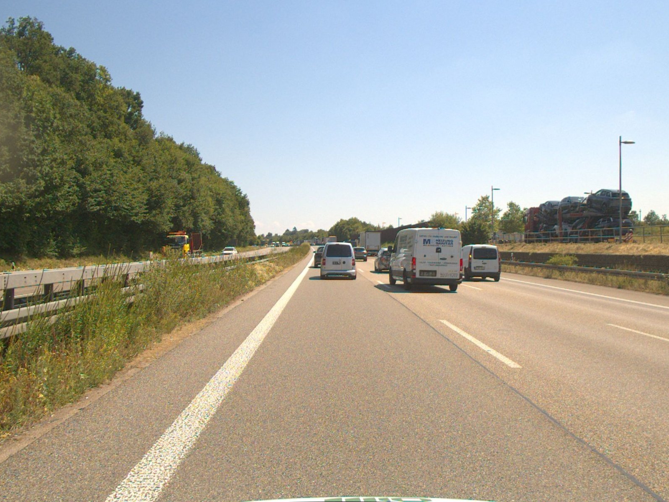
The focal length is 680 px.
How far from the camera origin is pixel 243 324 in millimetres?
13676

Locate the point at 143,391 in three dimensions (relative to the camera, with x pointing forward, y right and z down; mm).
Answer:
(7306, -2054, 1440)

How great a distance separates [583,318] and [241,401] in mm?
11339

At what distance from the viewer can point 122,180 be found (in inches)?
3074

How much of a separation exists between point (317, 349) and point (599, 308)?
11.3 meters

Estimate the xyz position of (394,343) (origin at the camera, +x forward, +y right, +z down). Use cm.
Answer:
(1113, 99, 145)

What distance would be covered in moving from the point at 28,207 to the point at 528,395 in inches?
2113

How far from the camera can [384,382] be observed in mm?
7975

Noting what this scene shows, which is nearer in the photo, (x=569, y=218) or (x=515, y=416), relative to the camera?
(x=515, y=416)

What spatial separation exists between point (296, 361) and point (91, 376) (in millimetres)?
2768

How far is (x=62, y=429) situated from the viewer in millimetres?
5787

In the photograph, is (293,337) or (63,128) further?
(63,128)

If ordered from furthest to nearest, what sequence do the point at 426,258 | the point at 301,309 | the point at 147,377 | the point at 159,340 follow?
the point at 426,258 > the point at 301,309 > the point at 159,340 > the point at 147,377

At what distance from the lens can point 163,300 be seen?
12776 mm

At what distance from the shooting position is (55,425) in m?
6.17

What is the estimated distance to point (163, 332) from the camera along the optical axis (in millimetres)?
11644

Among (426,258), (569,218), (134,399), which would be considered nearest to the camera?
(134,399)

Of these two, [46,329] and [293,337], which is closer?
[46,329]

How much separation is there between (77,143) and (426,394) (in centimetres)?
6714

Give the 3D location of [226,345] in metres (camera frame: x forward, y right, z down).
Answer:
(10.83, -1.72, 1.44)

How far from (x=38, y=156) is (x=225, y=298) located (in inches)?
1744

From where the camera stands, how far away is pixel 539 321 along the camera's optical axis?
15.2m

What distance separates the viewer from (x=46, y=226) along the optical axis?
63054 mm
